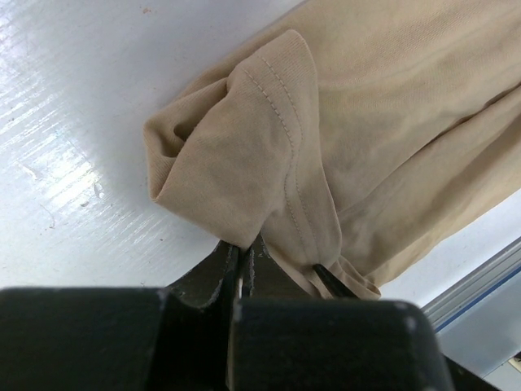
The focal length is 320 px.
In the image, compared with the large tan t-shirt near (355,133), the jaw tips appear lower.
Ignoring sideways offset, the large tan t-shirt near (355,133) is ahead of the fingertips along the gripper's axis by 4.5 cm.
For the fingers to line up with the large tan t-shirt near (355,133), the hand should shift 5.3 cm right.
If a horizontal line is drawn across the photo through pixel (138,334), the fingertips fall above it.
